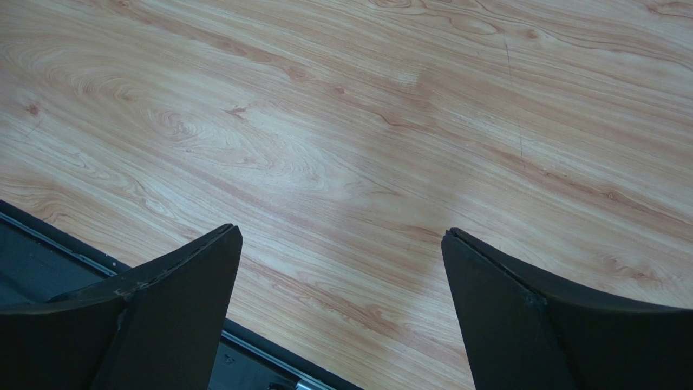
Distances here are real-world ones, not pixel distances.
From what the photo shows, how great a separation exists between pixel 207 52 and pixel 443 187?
0.285m

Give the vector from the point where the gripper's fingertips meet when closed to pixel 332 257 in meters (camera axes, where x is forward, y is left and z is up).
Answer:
(0.195, 0.009, -0.045)

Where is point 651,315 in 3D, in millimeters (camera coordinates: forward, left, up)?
(48, -43, -17)

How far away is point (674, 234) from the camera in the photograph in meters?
0.292

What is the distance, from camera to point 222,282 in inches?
5.05

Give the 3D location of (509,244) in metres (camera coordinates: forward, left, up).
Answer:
(0.316, -0.152, -0.046)

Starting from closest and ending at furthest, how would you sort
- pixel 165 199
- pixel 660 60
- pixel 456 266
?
pixel 456 266, pixel 660 60, pixel 165 199

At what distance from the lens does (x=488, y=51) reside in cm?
32.2

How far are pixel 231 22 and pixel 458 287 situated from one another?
36.2 centimetres

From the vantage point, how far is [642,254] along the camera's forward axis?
0.971 ft

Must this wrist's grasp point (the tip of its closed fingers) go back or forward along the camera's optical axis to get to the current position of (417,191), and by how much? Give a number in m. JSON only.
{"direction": "forward", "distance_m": 0.182}

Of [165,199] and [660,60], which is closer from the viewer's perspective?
[660,60]

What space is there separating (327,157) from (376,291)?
13.9 cm

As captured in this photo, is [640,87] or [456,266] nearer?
[456,266]

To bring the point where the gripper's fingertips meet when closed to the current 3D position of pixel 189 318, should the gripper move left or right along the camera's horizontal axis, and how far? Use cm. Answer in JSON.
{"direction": "left", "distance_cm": 4.4}

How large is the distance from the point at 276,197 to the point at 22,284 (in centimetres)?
32.9

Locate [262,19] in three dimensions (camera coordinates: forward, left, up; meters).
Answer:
(0.363, 0.083, 0.182)

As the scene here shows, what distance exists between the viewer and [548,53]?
1.027 feet

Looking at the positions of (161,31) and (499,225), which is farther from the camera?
(161,31)

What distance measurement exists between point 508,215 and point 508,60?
0.465 ft

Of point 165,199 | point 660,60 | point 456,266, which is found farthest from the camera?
point 165,199

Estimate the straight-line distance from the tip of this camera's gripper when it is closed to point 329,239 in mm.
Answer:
198

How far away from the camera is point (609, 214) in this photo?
0.989ft

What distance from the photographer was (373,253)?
33.7 cm

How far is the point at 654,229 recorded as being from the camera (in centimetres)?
29.5

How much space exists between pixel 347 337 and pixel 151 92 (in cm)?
33.5

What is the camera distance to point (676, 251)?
0.957ft
